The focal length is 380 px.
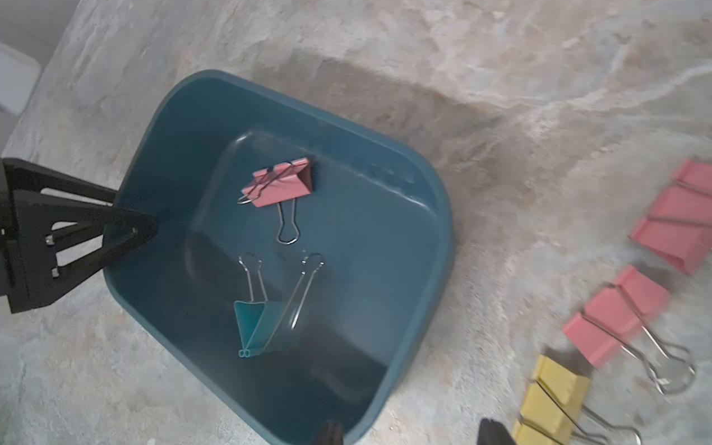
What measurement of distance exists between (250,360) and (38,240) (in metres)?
0.14

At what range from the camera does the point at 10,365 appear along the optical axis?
45.5 centimetres

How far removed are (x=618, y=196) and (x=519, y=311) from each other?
8.6cm

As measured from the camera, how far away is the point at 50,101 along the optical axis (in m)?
0.52

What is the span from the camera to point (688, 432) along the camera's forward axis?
16.8 cm

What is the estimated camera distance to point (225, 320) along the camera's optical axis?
30.3cm

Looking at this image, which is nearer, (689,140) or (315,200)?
(689,140)

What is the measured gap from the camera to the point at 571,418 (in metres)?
0.17

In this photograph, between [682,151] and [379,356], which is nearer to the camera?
[682,151]

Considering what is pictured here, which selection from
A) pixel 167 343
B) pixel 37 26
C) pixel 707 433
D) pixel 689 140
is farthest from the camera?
pixel 37 26

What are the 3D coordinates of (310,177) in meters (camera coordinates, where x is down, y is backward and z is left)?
(-0.031, -0.299, 0.033)

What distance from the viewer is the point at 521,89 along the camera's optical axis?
0.782 feet

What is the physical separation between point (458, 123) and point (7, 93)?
0.856 ft

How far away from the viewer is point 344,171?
11.40 inches

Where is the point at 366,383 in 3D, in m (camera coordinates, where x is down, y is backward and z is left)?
(0.100, -0.253, -0.009)

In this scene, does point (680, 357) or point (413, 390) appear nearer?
point (680, 357)

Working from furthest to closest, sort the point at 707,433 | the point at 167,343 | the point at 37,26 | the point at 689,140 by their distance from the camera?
the point at 37,26 > the point at 167,343 > the point at 689,140 > the point at 707,433

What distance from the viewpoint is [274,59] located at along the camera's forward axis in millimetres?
350

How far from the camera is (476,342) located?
225 mm

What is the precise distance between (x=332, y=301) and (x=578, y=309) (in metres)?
0.16

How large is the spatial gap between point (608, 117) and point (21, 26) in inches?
28.15

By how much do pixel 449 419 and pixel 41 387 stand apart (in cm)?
41.6

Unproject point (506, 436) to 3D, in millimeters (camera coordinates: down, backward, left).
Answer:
(46, -83, -35)
